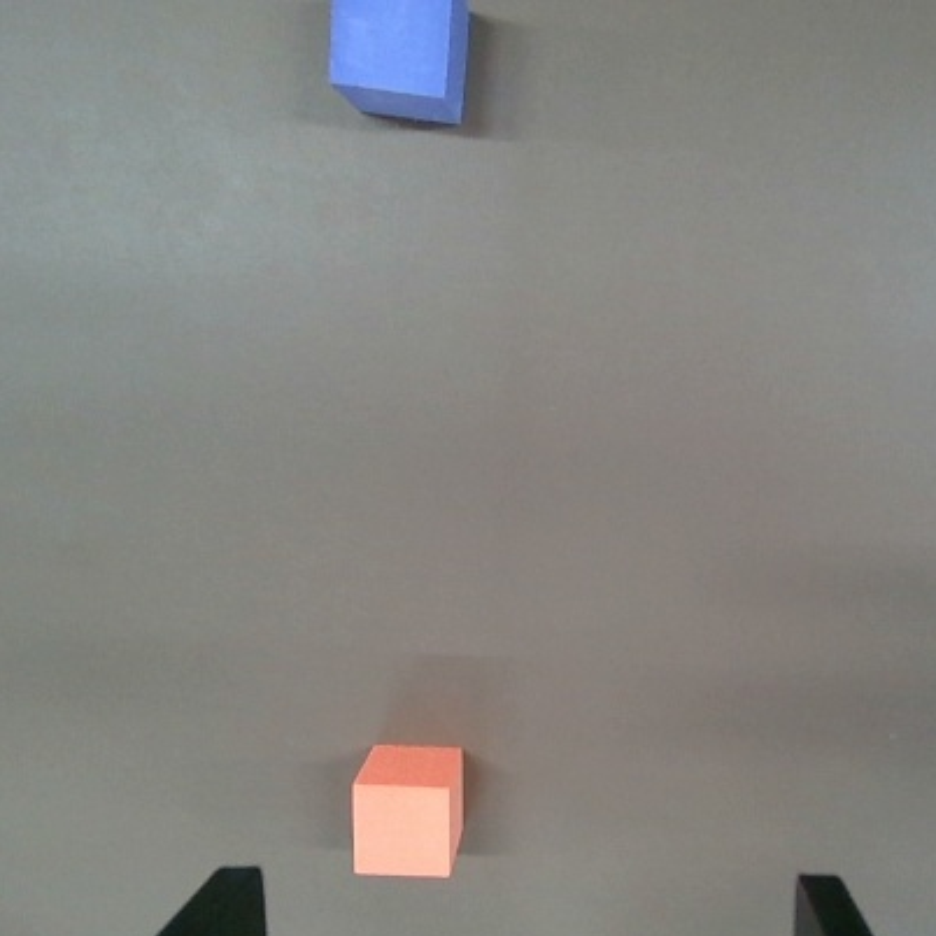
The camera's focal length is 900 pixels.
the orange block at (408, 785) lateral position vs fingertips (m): left: 0.104
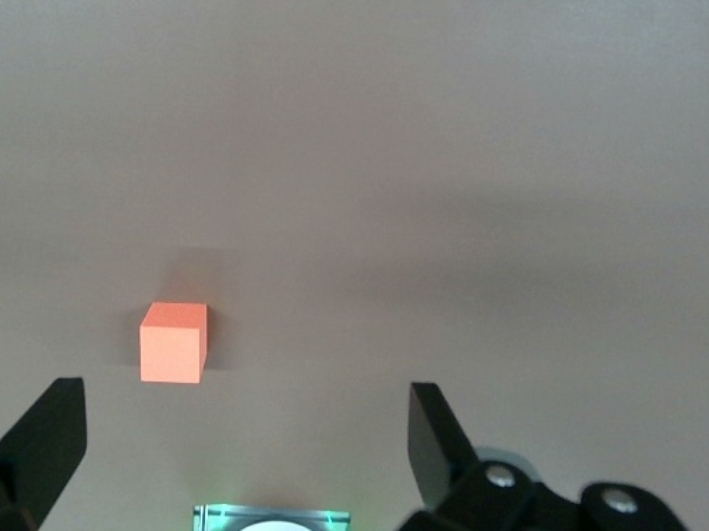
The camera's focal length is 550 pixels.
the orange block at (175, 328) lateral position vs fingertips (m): left: 0.101
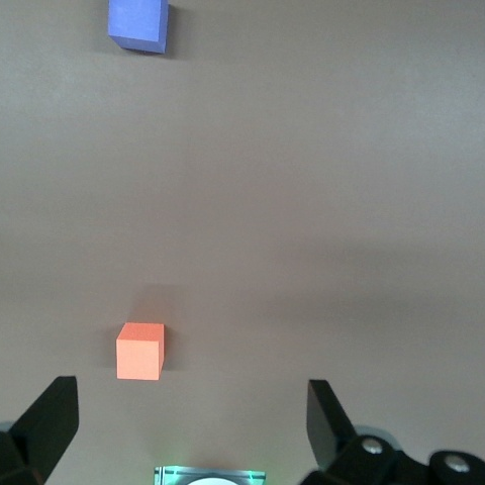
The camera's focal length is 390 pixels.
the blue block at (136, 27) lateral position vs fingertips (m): left: 0.087
